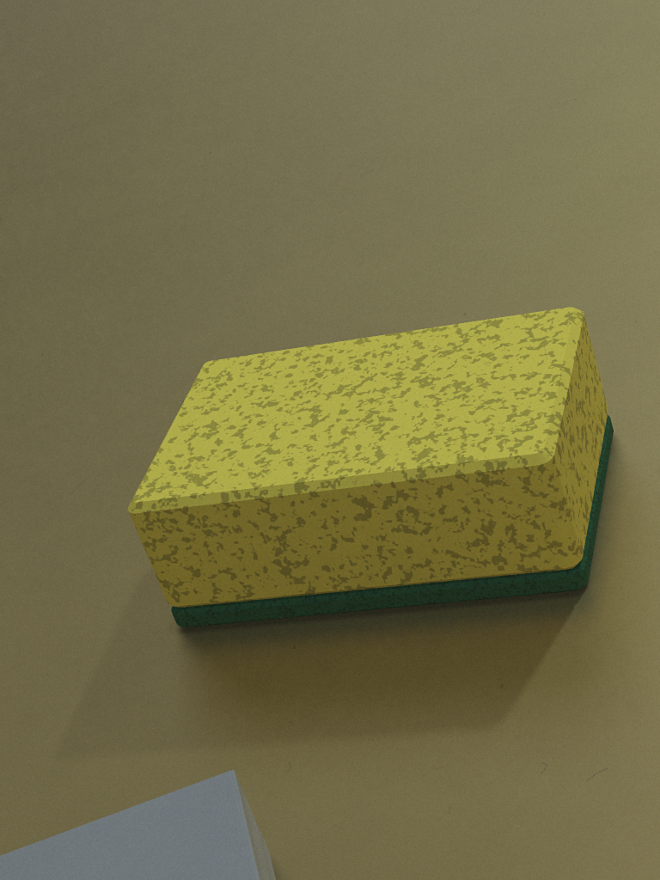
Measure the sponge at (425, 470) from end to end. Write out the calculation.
Physical span ≈ 13.1 cm
Endpoints: (129, 515), (611, 442)
Apparent span = √((611 - 129)² + (515 - 442)²) = 487 px
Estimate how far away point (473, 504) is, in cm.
42.9
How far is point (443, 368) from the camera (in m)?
0.466
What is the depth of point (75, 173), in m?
0.800
